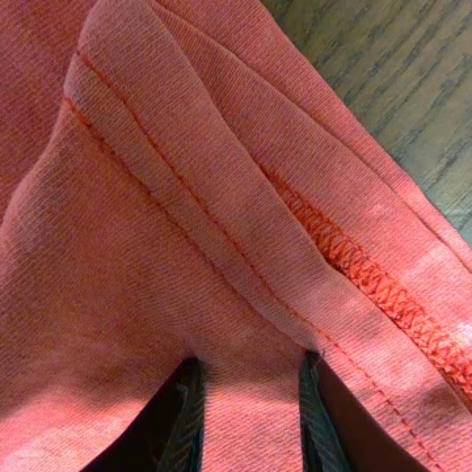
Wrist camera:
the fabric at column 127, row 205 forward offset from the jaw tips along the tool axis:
0.9 cm
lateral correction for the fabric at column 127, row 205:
left
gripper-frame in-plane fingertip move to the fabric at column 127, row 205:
2.4 cm to the left, 4.1 cm up
